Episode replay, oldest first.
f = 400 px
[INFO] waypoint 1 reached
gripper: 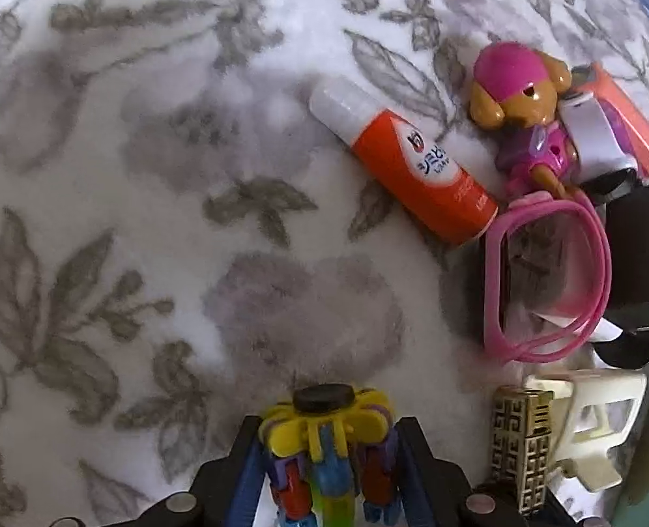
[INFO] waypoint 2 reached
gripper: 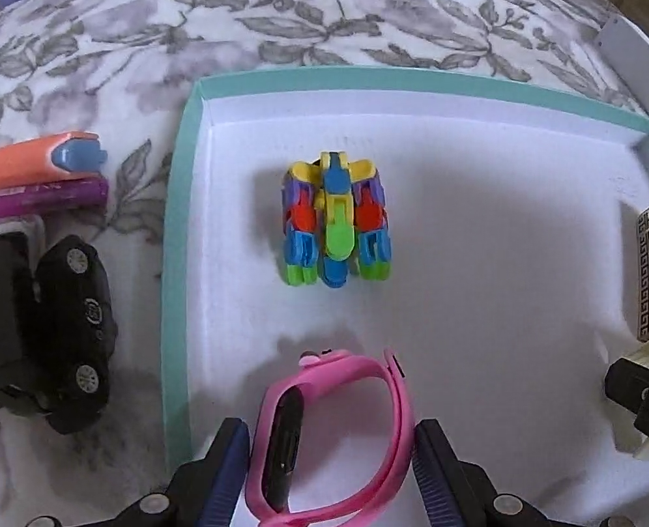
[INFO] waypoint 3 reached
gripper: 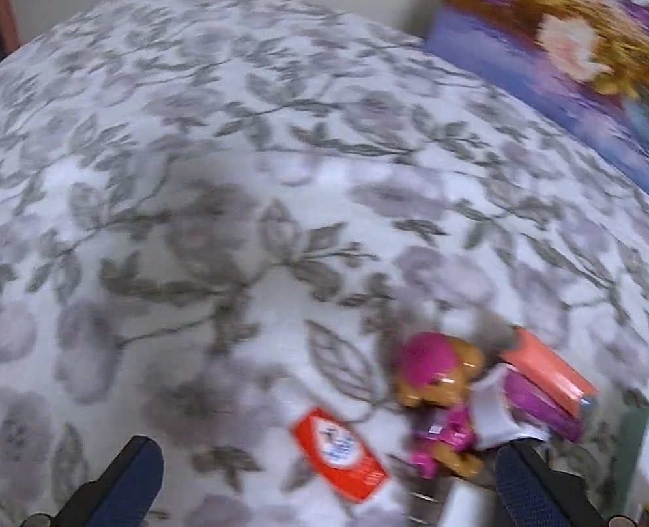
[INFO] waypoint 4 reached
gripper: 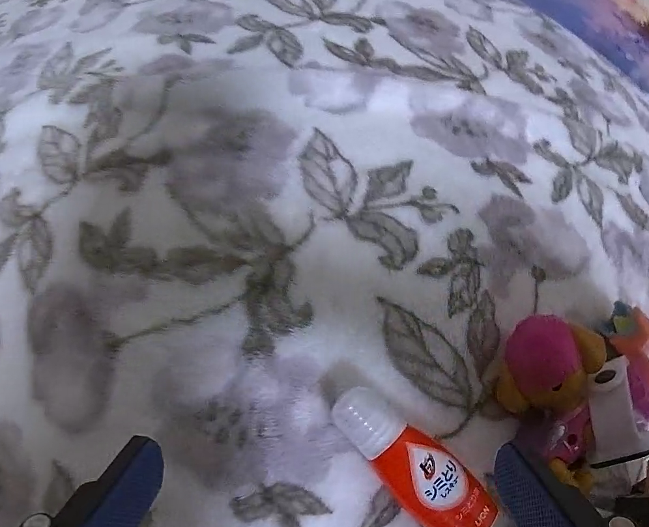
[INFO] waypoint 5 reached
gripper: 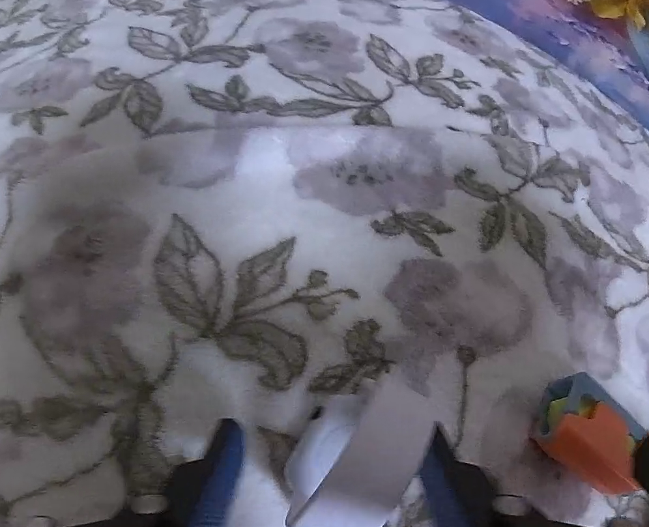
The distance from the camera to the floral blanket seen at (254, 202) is 163 millimetres.
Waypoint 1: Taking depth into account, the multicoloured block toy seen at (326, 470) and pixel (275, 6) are 175 millimetres apart.
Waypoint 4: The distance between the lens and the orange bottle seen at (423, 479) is 118 millimetres.
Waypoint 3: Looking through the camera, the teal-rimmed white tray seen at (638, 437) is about 182 millimetres away.
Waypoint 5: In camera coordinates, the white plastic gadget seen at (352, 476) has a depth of 82 millimetres.
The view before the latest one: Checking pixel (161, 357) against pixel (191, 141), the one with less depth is pixel (161, 357).
